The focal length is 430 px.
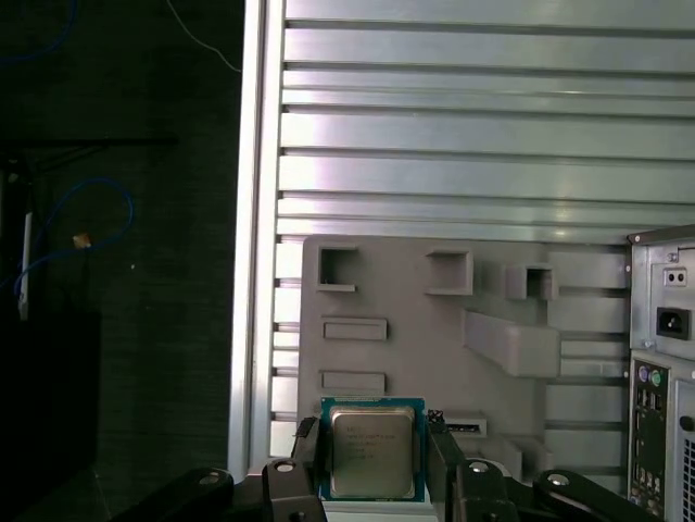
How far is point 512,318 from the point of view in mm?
380

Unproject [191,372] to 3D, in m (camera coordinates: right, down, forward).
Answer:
(-0.447, 0.304, 1.225)

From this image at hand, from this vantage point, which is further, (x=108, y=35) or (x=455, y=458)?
(x=108, y=35)

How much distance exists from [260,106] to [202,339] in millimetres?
968

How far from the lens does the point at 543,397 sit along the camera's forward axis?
1.236 feet

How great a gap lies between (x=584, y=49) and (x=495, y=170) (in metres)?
0.139

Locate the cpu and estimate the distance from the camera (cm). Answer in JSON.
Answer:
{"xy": [373, 452], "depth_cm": 15.0}

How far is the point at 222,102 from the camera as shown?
1244 millimetres

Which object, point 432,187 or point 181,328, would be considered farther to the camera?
point 181,328

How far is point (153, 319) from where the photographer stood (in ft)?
4.041

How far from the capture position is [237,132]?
1239 millimetres

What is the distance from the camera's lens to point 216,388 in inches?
48.15

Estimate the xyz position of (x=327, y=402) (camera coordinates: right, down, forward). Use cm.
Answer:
(-0.7, 4.9, 15.5)

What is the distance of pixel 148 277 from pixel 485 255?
3.629ft

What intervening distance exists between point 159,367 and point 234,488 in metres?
1.255

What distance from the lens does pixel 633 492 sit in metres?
0.359

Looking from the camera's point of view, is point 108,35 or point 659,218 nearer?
point 659,218

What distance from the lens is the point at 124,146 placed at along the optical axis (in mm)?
1253
